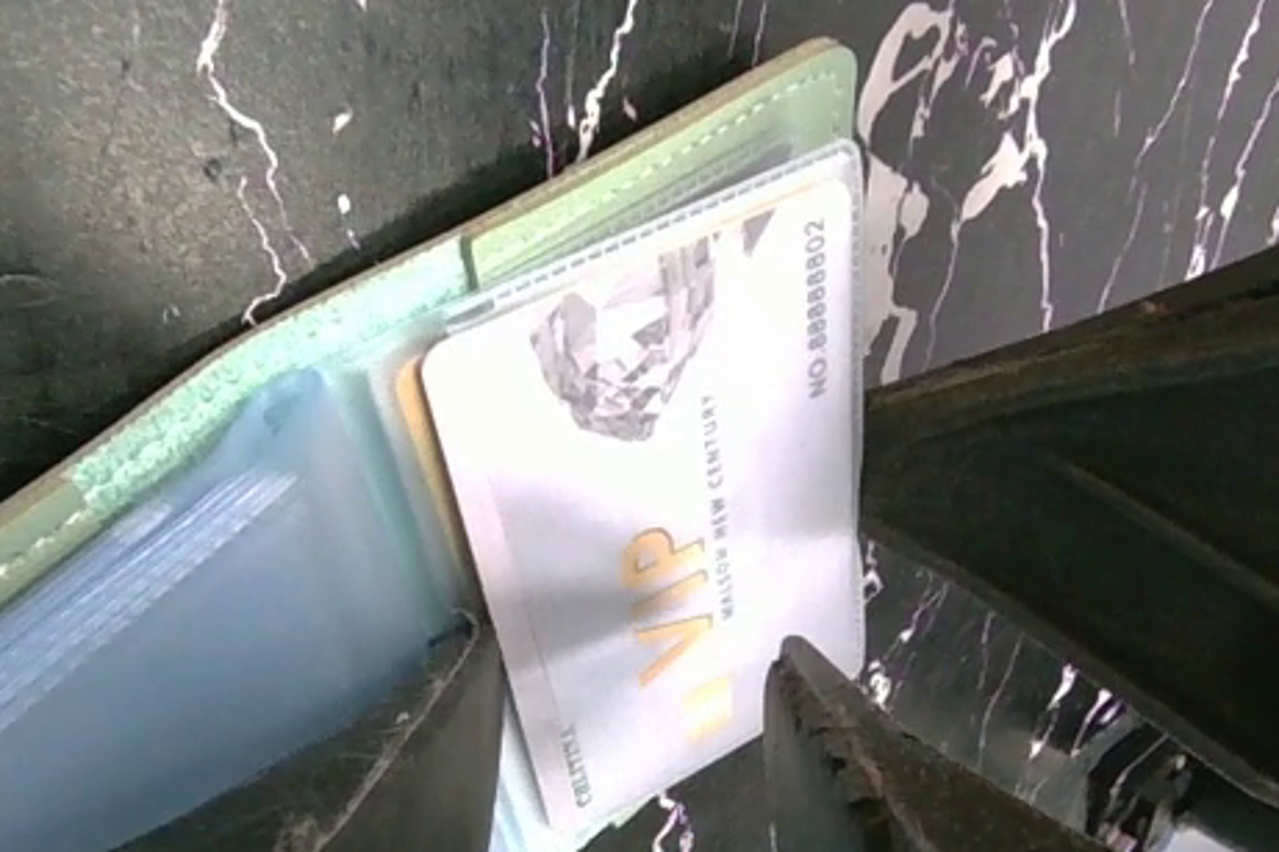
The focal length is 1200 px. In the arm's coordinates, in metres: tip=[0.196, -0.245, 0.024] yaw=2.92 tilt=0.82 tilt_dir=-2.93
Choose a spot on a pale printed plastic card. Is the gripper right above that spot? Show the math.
Pale printed plastic card: at (639, 401)
Going straight down, the gripper lands at: (585, 631)
Offset right in the picture: about 0.008 m
Offset up in the picture: about 0.031 m
Picture right, in the arm's axes = (cos(yaw), sin(yaw)) = (cos(2.92), sin(2.92)) = (-0.976, 0.220)
Picture up, in the arm's axes = (-sin(yaw), cos(yaw)) = (-0.220, -0.976)
Move = offset right * picture right + offset up * picture up = 0.008 * (-0.976, 0.220) + 0.031 * (-0.220, -0.976) = (-0.015, -0.028) m
Target = tip + move = (0.196, -0.245) + (-0.015, -0.028) = (0.181, -0.273) m
Distance to move = sqrt((-0.015)^2 + (-0.028)^2) = 0.032 m
Lined up (within 0.02 m)? 0.032 >= 0.02, so no
